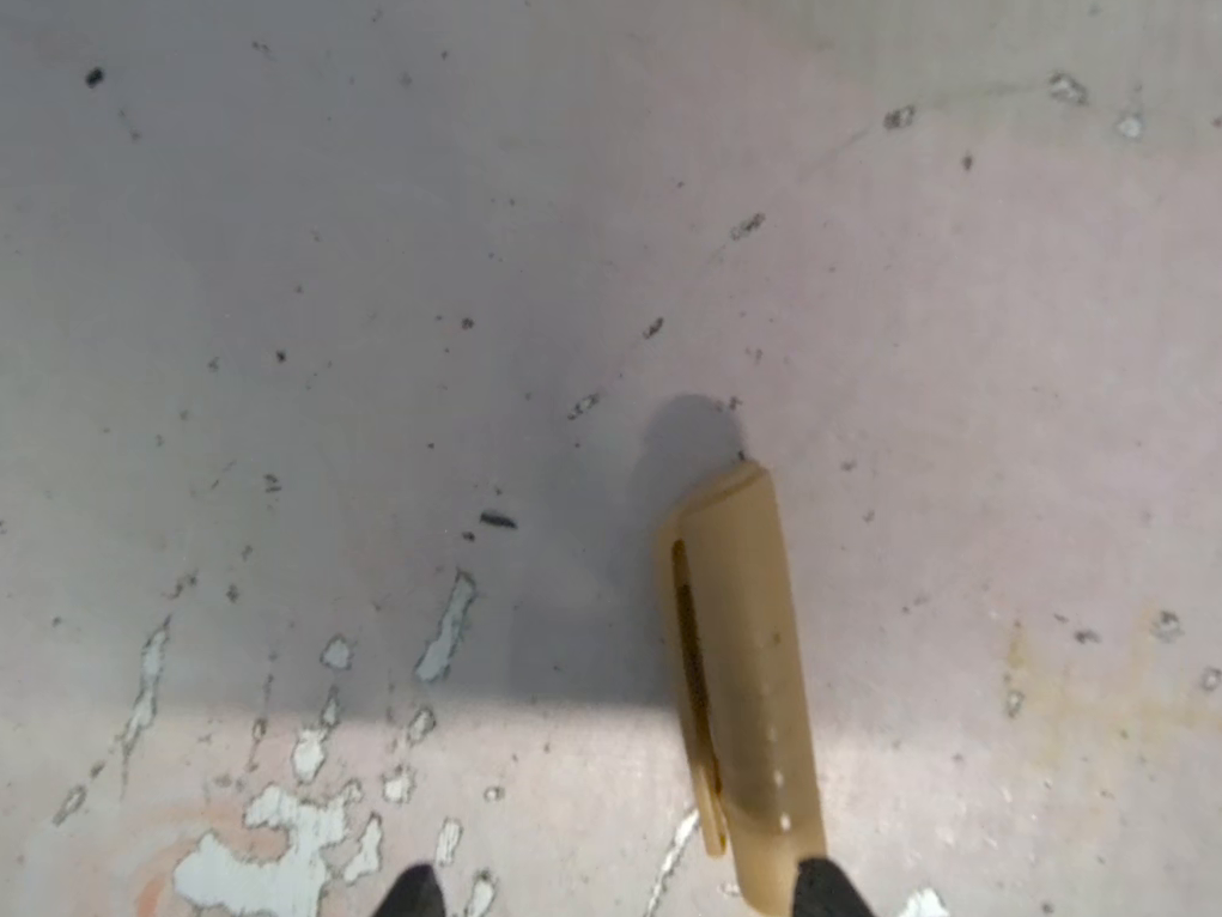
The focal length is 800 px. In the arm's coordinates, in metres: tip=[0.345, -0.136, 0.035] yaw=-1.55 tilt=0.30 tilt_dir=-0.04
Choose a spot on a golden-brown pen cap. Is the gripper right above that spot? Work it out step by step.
Golden-brown pen cap: pixel (737, 681)
Spot straight below the gripper: (615, 768)
Gap right in the image ≈ 0.016 m
Gap up in the image ≈ 0.017 m
Image right, in the arm's axes = (cos(yaw), sin(yaw)) = (cos(-1.55), sin(-1.55)) = (0.021, -1.000)
Image up, in the arm's axes = (-sin(yaw), cos(yaw)) = (1.000, 0.021)
Move = gap right × image right + gap up × image up = 0.016 × (0.021, -1.000) + 0.017 × (1.000, 0.021) = (0.017, -0.016) m
Target = tip + move = (0.345, -0.136) + (0.017, -0.016) = (0.362, -0.152) m
Distance to move = √(0.017² + (-0.016)²) = 0.023 m
Lined up (within 0.02 m)? 0.023 ≥ 0.02, so no
